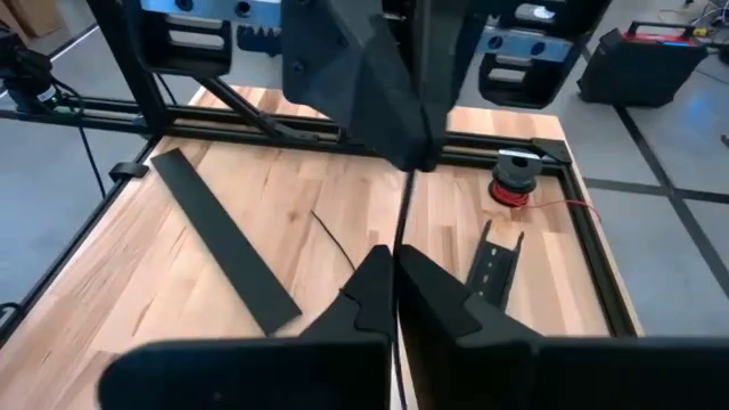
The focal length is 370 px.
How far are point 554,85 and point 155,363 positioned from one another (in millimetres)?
180

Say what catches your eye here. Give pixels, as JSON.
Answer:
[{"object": "ziptie", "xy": [406, 211]}]

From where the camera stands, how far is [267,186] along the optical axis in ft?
1.98

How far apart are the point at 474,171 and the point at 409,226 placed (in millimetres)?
173

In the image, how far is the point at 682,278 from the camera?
4.806ft

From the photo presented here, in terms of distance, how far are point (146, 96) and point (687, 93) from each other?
121.93 inches

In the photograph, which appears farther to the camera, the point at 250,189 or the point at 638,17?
the point at 638,17

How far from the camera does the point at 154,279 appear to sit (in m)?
0.48

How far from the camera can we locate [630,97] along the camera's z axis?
2.22m

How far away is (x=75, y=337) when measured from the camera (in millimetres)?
429

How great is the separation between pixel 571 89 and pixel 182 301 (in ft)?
8.61

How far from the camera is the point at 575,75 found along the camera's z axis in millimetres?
2502

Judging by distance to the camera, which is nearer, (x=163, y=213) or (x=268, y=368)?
(x=268, y=368)

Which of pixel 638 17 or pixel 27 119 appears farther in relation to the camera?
pixel 638 17

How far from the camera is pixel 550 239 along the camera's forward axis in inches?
21.55

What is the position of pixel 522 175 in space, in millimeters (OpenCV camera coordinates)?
(239, -39, 552)

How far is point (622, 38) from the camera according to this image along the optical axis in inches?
78.46

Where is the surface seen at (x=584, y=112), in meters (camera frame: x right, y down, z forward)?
(1.341, -0.544, 2.208)
